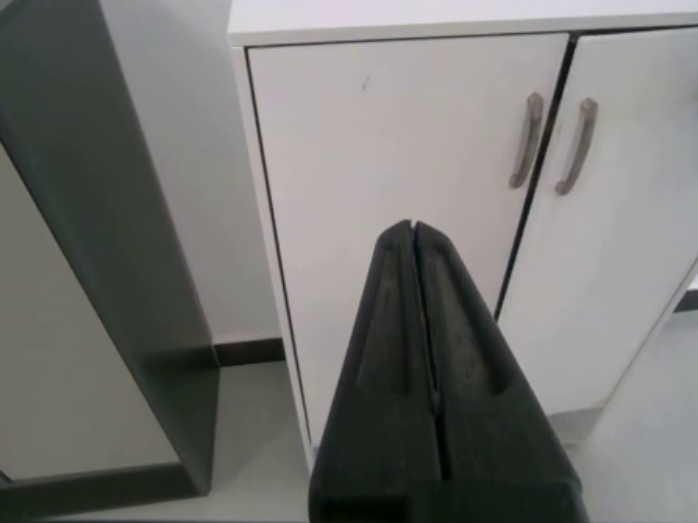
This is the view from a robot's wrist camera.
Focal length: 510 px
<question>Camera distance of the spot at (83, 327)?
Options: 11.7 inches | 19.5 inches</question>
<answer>19.5 inches</answer>
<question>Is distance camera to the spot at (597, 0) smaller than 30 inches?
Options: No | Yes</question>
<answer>Yes</answer>
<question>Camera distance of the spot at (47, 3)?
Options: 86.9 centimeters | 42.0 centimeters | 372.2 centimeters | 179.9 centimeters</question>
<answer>42.0 centimeters</answer>
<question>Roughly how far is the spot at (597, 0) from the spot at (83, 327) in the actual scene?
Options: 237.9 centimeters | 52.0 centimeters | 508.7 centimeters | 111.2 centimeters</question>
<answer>52.0 centimeters</answer>
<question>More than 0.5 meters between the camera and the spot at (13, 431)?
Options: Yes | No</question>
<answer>Yes</answer>
